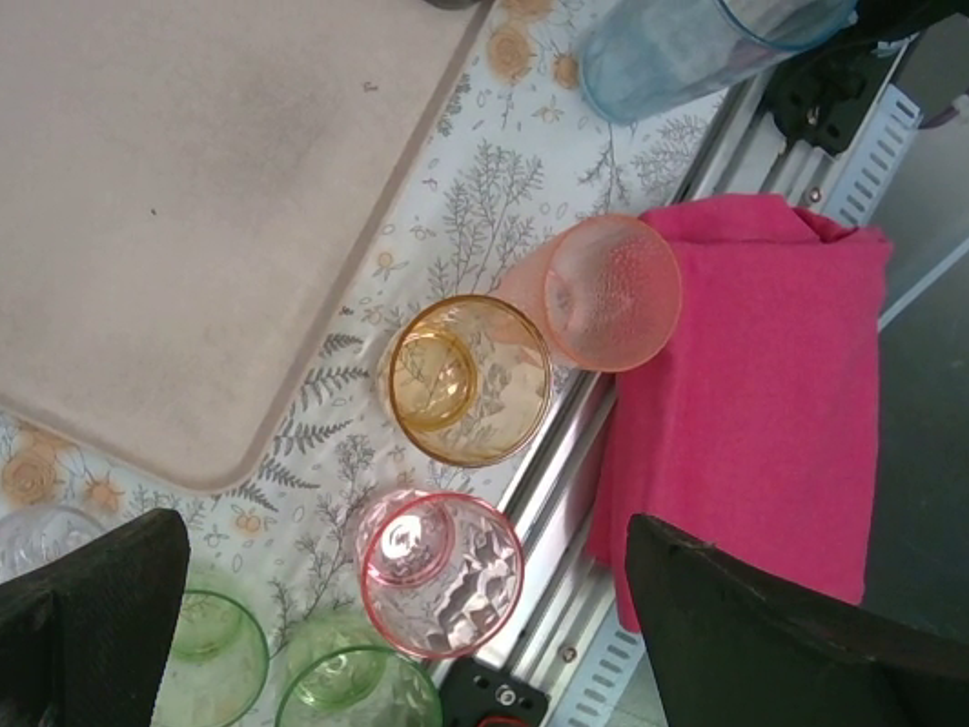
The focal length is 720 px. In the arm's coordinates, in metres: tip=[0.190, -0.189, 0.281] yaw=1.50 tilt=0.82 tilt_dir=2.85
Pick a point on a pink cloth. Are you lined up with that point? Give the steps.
Pink cloth: pixel (751, 381)
Spot straight below the gripper: (303, 433)
Offset right in the picture ≈ 0.263 m
Offset up in the picture ≈ 0.031 m
Picture right, in the arm's axes = (cos(yaw), sin(yaw)) = (cos(1.50), sin(1.50)) = (0.071, 0.997)
Picture up, in the arm's axes = (-sin(yaw), cos(yaw)) = (-0.997, 0.071)
Move = offset right × picture right + offset up × picture up = 0.263 × (0.071, 0.997) + 0.031 × (-0.997, 0.071) = (-0.012, 0.264) m
Goal = tip + move = (0.190, -0.189) + (-0.012, 0.264) = (0.178, 0.075) m
Length of the move = √((-0.012)² + 0.264²) = 0.264 m
Lined up (within 0.02 m)? 0.264 ≥ 0.02, so no
